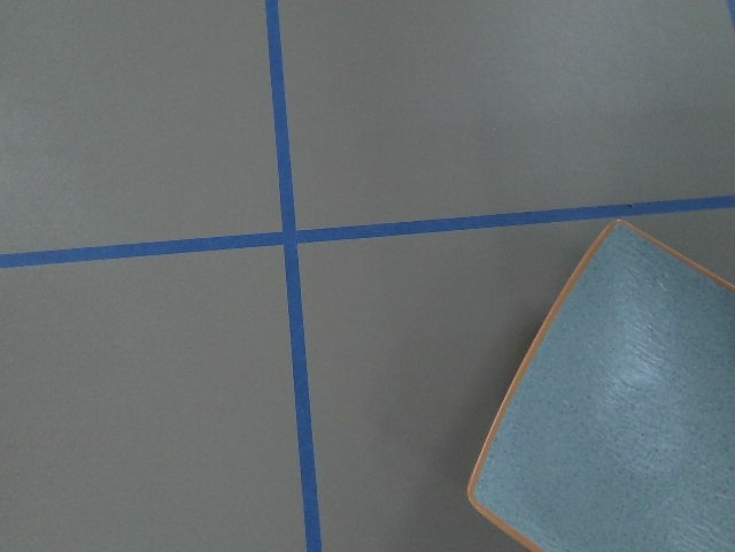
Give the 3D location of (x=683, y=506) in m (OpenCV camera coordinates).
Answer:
(0.198, 0.142, 0.331)

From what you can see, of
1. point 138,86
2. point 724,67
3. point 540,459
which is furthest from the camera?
point 724,67

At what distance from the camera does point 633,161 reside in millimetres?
429

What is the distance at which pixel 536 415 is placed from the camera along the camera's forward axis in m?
0.332

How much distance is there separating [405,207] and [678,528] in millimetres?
276

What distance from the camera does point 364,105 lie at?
1.391 ft

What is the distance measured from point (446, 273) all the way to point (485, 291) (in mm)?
32

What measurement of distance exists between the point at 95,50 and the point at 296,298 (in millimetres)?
255

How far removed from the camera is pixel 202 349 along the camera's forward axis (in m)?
0.379

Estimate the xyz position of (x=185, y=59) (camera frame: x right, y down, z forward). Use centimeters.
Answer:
(-14.4, -17.3, 42.2)

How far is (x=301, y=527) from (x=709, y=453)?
27.0cm

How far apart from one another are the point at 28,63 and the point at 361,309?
1.057 ft

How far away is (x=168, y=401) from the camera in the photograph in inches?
14.60

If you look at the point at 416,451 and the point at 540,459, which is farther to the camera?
the point at 416,451

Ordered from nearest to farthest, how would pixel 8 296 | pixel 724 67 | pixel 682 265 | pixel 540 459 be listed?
pixel 540 459
pixel 682 265
pixel 8 296
pixel 724 67

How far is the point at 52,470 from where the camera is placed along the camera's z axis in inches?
14.06

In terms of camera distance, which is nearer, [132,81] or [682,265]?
[682,265]

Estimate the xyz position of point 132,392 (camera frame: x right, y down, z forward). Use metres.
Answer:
(-0.163, 0.079, 0.371)

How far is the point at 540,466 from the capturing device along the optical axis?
1.079 feet

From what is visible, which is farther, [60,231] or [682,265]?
[60,231]

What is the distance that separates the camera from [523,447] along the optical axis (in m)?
0.325

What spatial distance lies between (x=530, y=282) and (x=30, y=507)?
0.381 metres

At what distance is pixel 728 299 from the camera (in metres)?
0.353
